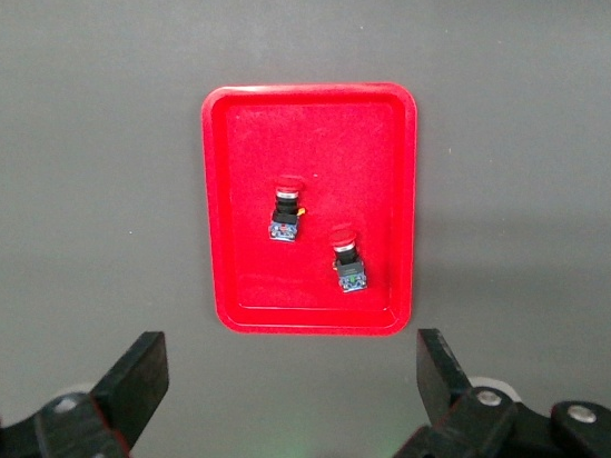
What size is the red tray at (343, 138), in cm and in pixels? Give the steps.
Actual span: about 33.1 cm
Edges: (309, 85), (309, 332)
Span in pixels = 332 - 85 = 247 px
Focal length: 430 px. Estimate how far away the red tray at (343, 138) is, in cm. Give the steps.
Depth = focal length * actual span / span in pixels = 430 * 33.1 / 247 = 57.6 cm
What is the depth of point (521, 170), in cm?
55.2
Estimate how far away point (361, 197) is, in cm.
57.3
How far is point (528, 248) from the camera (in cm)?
57.3
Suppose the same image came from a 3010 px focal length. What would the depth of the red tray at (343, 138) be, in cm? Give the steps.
Depth = focal length * actual span / span in pixels = 3010 * 33.1 / 247 = 403.4 cm
